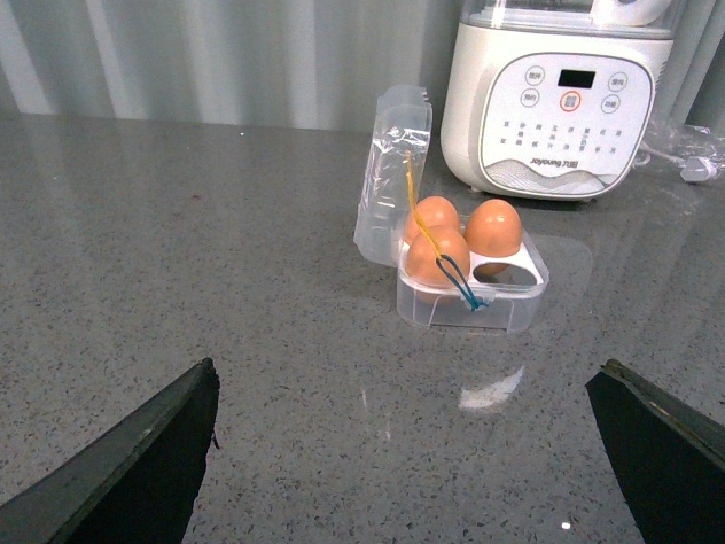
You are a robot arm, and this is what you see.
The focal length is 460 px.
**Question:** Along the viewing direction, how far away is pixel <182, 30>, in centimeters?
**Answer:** 66.9 centimeters from the camera.

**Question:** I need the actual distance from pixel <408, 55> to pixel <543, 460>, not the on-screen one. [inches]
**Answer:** About 23.9 inches, straight-line.

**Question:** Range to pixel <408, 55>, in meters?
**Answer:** Roughly 0.670 meters.

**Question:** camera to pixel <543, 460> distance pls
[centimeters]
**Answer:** It's roughly 22.3 centimeters from the lens.

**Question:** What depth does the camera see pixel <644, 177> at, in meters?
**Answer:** Estimated at 0.599 meters.

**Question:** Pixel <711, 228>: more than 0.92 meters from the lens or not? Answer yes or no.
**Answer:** no

